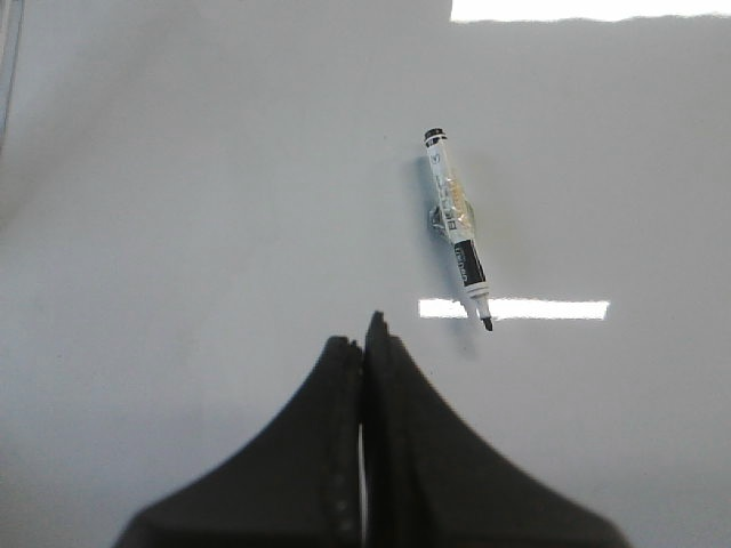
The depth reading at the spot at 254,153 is 40.1 centimetres.
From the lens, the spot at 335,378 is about 10.4 centimetres away.
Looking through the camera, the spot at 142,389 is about 37.0 centimetres away.
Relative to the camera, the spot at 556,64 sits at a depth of 40.6 centimetres.
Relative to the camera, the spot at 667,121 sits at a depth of 39.3 centimetres.
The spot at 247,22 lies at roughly 42.4 centimetres from the camera.
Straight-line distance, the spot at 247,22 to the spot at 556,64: 23.1 centimetres.
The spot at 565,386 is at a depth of 36.1 centimetres.
